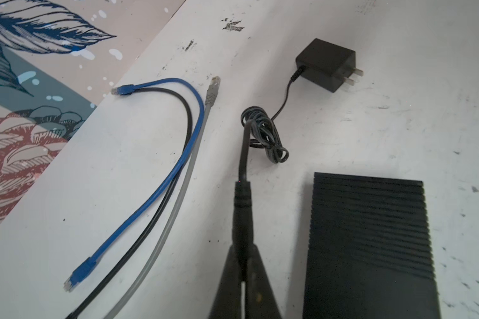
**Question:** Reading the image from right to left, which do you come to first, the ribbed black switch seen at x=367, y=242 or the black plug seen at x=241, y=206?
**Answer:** the ribbed black switch

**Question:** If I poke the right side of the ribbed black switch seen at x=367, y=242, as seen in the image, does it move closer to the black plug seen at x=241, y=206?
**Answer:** yes

